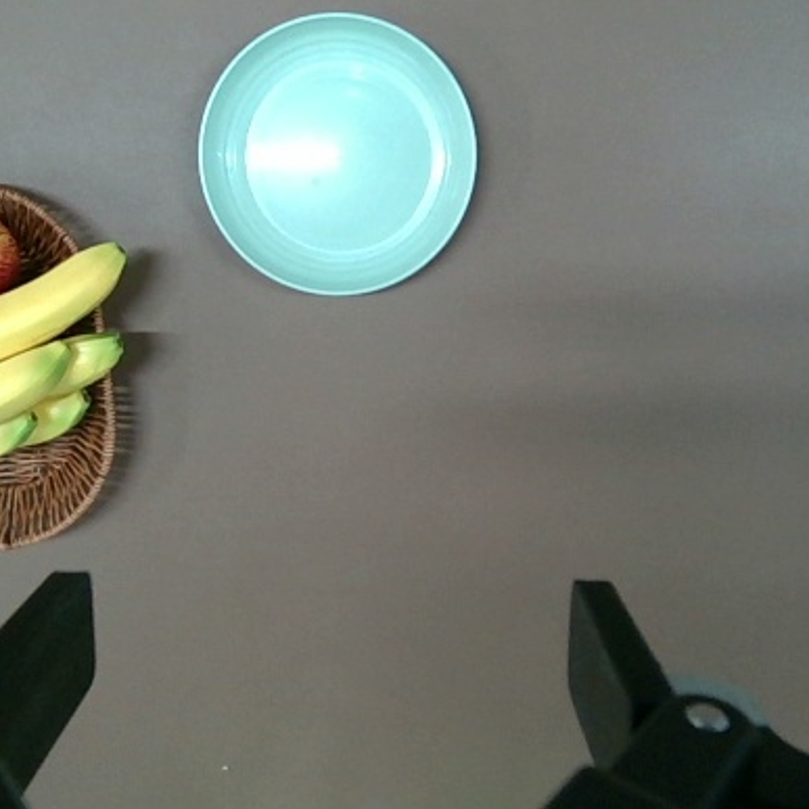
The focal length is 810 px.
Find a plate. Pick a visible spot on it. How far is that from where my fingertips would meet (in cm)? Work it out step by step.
Where the fingertips would meet: at (334, 624), depth: about 16.4 cm
Plate: at (339, 132), depth: about 59.3 cm
Forward = object depth - fingertip depth = 59.3 - 16.4 = 42.9 cm
Right of the fingertips: about -2.3 cm
Down from the fingertips: about -19.8 cm
Straight-line distance = sqrt(forward^2 + right^2 + down^2) = sqrt(42.9^2 + (-2.3)^2 + (-19.8)^2) = 47.3 cm
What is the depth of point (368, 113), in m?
0.590
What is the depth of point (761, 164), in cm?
59.4
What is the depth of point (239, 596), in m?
0.650
